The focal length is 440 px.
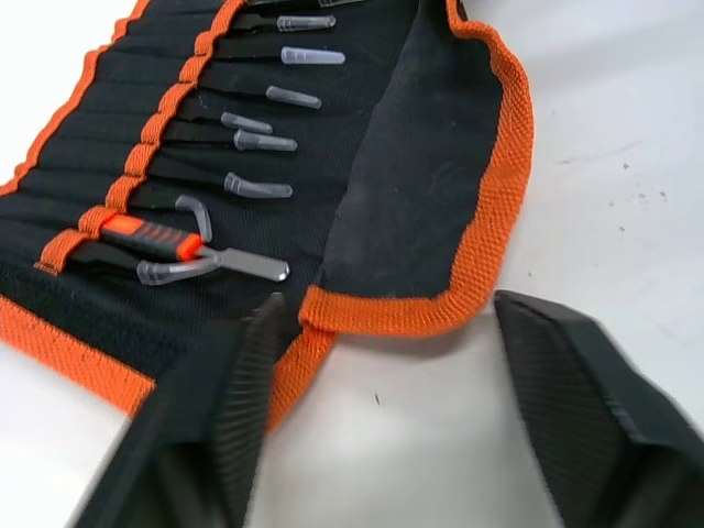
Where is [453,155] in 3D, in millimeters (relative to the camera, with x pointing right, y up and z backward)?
(27, 29, -117)

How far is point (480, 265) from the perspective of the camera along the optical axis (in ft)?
0.322

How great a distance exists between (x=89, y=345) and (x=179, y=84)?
9.7 cm

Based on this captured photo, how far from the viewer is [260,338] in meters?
0.081

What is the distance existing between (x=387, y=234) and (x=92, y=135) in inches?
4.71

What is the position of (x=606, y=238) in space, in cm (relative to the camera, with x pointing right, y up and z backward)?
(6.8, 0.7, -11.5)

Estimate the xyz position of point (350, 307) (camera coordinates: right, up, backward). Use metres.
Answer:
(-0.001, -0.011, -0.103)

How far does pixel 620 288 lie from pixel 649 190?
32 mm

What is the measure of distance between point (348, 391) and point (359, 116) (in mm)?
82

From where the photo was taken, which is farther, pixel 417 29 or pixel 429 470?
pixel 417 29

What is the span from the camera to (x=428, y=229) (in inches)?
4.27

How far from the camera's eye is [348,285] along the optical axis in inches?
4.19

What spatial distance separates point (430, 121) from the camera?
12.5 cm

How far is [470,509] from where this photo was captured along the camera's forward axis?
0.090 metres

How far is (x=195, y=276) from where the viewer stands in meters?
0.119

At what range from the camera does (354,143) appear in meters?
0.130

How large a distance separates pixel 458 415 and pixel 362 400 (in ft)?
0.079

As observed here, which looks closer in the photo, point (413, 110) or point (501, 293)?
point (501, 293)

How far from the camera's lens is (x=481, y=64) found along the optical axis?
126 millimetres
